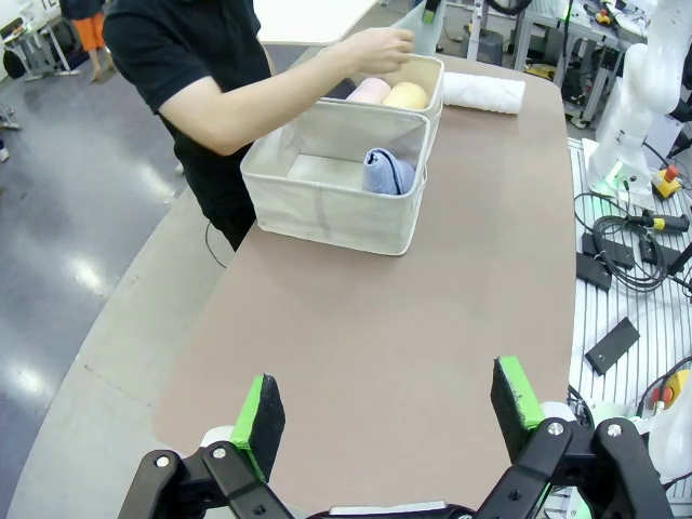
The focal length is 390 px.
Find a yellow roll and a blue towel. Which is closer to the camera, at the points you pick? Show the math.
Yellow roll: pixel (407, 96), depth: about 80.1 cm
Blue towel: pixel (390, 175), depth: about 55.8 cm
Depths: 55.8 < 80.1
Closer: blue towel
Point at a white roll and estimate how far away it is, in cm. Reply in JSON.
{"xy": [493, 94], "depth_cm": 82.7}
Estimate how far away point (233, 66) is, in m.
0.666
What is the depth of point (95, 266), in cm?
178.1
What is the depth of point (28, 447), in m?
1.250
